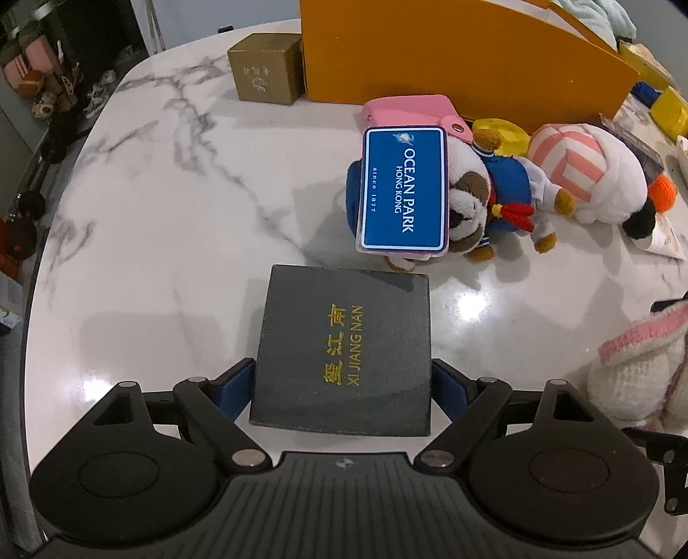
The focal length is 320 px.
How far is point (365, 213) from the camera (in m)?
0.14
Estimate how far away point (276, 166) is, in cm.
21.9
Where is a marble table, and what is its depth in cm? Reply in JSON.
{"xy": [150, 214], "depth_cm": 20.3}
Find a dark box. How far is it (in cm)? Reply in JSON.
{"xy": [344, 352], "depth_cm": 12.8}
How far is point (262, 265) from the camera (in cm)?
18.5
